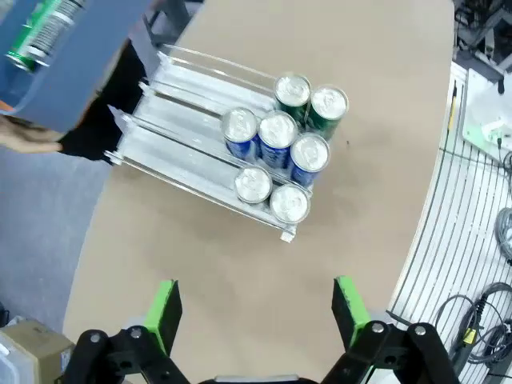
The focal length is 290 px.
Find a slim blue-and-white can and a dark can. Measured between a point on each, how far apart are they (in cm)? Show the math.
Slim blue-and-white can: at (278, 130), depth ~ 37.6 cm
Dark can: at (310, 148), depth ~ 37.2 cm
Offset across the image ~ 4.9 cm
Depth offset = 37.6 - 37.2 = 0.4 cm
Straight-line distance = sqrt(offset across the image**2 + depth offset**2) = sqrt(4.9**2 + 0.4**2) = 4.9 cm
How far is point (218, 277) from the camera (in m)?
0.499
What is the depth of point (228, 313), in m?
0.491
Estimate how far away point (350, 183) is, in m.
0.507
